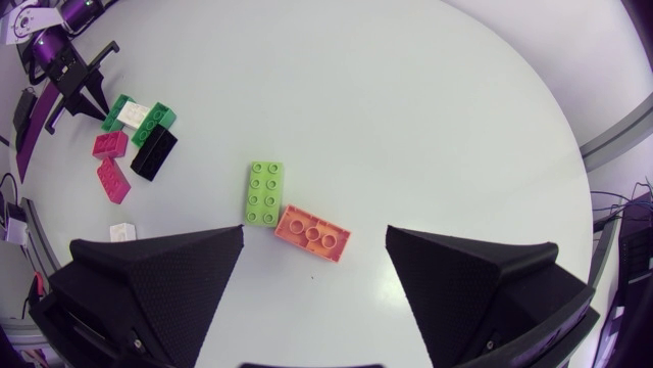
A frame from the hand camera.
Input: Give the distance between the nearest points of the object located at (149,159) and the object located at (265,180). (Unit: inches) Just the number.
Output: 4.4
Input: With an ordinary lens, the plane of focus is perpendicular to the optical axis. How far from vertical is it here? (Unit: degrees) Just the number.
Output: 74
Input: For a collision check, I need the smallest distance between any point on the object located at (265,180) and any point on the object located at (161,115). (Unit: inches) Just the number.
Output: 5.3
